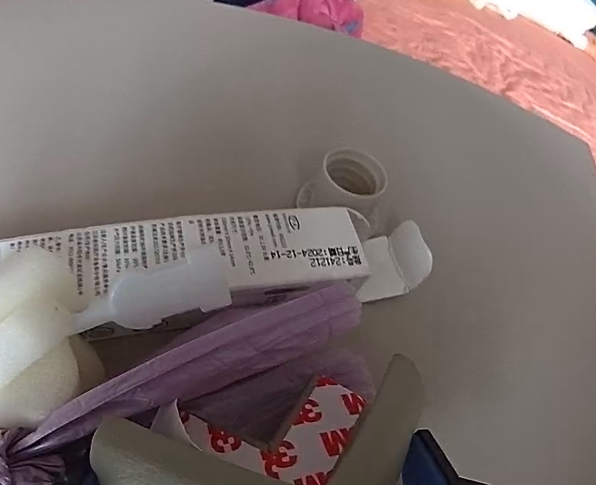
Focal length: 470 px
### From the viewpoint of this shot, is point column 418, row 80 under 20 cm away? True or false?
false

### How far back from the lens is point column 475, row 170? Measure in cm. Digits only.
22.9

### Does the photo show a purple knotted bag? True or false?
true

